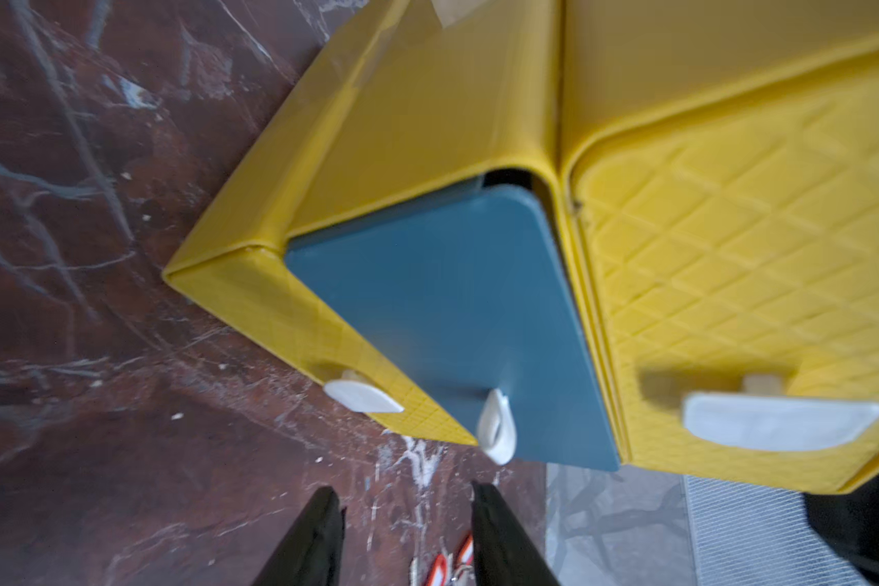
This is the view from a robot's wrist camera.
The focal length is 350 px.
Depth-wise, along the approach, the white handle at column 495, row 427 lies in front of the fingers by 32 mm.
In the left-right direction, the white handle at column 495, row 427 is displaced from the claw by 33 mm to the right.
